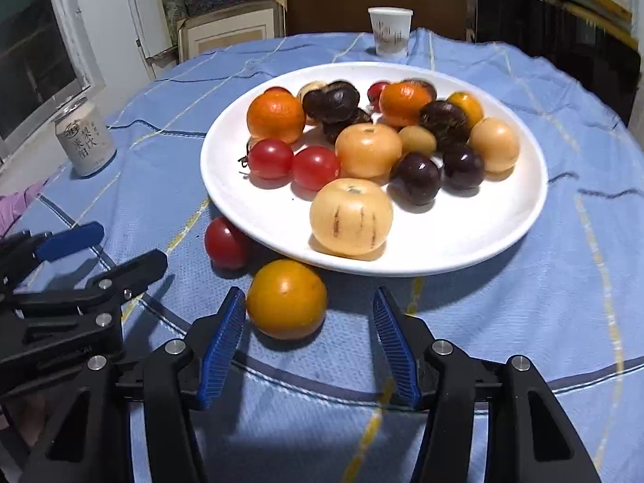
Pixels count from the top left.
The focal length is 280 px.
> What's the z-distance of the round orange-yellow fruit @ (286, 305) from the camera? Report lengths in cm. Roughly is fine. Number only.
11
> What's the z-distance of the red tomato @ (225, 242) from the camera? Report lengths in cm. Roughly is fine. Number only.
15
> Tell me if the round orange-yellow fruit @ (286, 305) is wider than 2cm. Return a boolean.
true
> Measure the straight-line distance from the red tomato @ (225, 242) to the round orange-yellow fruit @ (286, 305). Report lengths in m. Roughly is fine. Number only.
0.06
